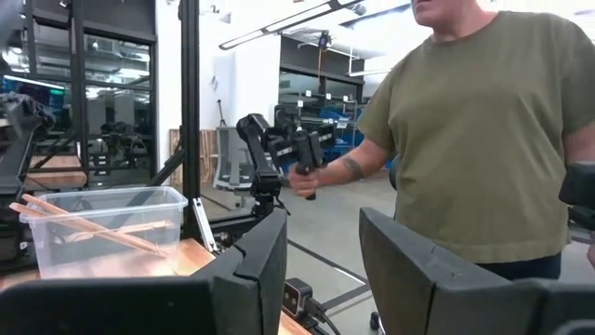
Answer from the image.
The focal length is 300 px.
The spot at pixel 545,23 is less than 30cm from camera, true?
No.
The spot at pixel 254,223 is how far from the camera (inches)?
~37.1in.
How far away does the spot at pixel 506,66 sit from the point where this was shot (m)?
~0.553m.
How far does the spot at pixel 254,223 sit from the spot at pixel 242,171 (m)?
~2.509m.
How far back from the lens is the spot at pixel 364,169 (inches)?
~32.1in.
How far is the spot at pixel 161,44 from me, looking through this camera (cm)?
~478.1cm.
